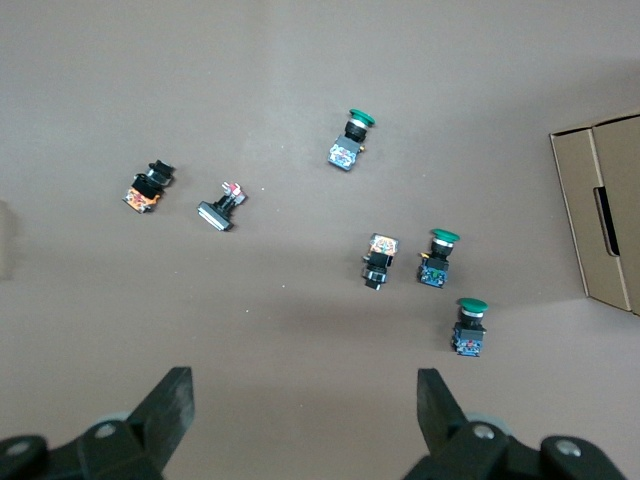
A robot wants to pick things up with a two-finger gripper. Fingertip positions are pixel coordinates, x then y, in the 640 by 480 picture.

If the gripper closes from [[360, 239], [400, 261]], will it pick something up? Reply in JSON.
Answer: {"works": true}

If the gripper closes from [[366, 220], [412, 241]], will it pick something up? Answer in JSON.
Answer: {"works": false, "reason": "slips"}

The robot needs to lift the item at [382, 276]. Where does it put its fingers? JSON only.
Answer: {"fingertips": [[357, 254], [395, 266]]}

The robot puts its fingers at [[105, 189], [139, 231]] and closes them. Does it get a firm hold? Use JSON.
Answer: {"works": false, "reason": "misses"}

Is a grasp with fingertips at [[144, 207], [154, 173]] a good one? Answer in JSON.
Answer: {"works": false, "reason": "too_narrow"}

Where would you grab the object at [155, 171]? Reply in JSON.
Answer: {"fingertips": [[139, 165], [173, 194]]}

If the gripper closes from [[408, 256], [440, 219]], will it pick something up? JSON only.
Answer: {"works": false, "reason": "slips"}

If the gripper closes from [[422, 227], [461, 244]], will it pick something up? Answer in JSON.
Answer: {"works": true}

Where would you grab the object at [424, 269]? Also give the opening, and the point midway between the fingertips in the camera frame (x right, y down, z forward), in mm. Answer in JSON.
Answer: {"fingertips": [[415, 280], [454, 230]], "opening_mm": 90, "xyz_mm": [161, 21, 556]}

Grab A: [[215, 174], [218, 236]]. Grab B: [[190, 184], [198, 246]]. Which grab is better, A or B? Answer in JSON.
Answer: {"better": "A", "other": "misses"}

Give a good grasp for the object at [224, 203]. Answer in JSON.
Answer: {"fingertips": [[208, 226], [245, 181]]}

